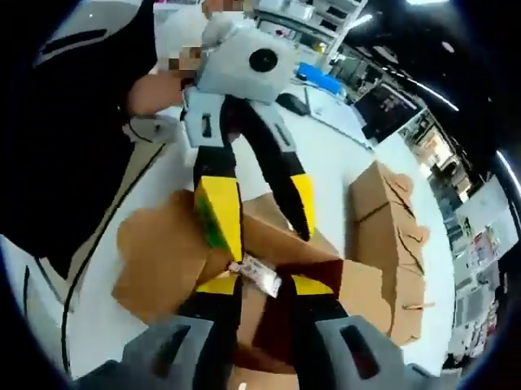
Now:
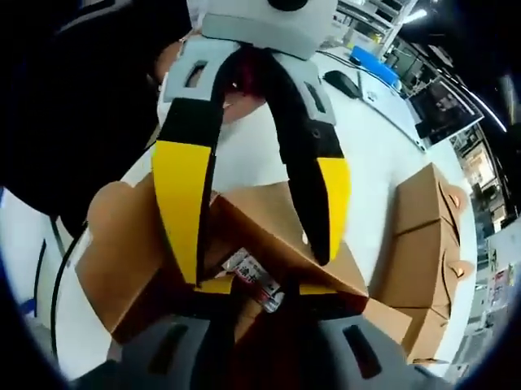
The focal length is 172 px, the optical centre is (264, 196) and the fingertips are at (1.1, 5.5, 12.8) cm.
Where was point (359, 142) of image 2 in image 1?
[313, 153]
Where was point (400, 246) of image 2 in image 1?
[362, 229]
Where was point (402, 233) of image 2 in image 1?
[361, 220]
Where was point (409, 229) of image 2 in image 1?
[367, 215]
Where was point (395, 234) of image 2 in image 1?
[355, 221]
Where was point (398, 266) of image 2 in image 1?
[364, 243]
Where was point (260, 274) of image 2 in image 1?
[259, 268]
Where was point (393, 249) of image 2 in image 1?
[357, 232]
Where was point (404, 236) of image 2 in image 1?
[364, 222]
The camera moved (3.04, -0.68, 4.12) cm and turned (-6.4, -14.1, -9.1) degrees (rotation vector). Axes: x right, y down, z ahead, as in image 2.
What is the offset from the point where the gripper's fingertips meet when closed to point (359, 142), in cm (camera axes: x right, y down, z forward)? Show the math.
In image 1: (313, 153)
Lens distortion: too large to triangulate
Depth ≈ 24.1 cm
Right of the camera ≈ 15.5 cm
Down from the camera ≈ -8.8 cm
From the fingertips = (right, down, depth) - fingertips = (15.5, -8.8, 24.1) - (1.1, 5.5, 12.8) = (14.4, -14.3, 11.3) cm
Between the fingers? no
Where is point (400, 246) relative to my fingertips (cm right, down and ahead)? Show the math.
In image 1: (362, 229)
Lens distortion: too large to triangulate
Depth ≈ 15.5 cm
Right of the camera ≈ 16.8 cm
Down from the camera ≈ 6.2 cm
From the fingertips = (right, down, depth) - fingertips = (16.8, 6.2, 15.5) - (1.1, 5.5, 12.8) = (15.7, 0.7, 2.7) cm
Between the fingers? no
